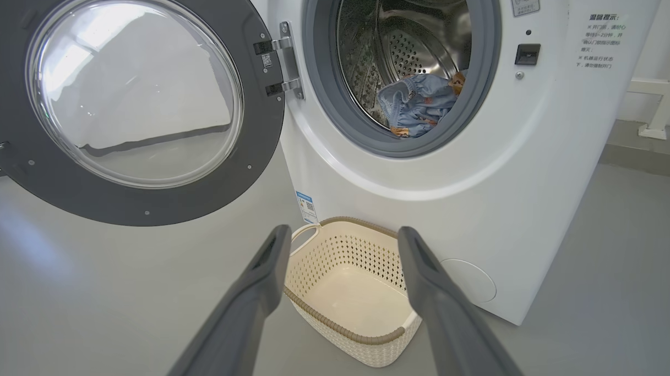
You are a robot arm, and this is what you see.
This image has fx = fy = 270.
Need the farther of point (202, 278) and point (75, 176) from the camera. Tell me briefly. My answer is point (202, 278).
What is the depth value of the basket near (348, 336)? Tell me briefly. Its depth is about 0.366 metres.
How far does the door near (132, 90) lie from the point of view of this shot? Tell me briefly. 0.382 metres or so.
